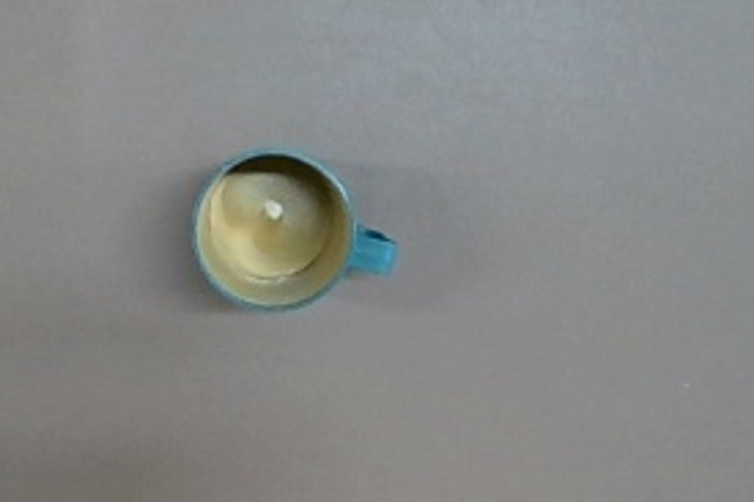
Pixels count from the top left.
the spot where the small teal handle at [374, 251] is: what camera-relative move (left/right, up/down, forward/back) gets the cup at [275, 223] there?
=> 6 centimetres to the right, 2 centimetres down, 1 centimetre back.
Please say whether the cup is narrow enough for gripper fingers that open to 20 centimetres.
=> Yes.
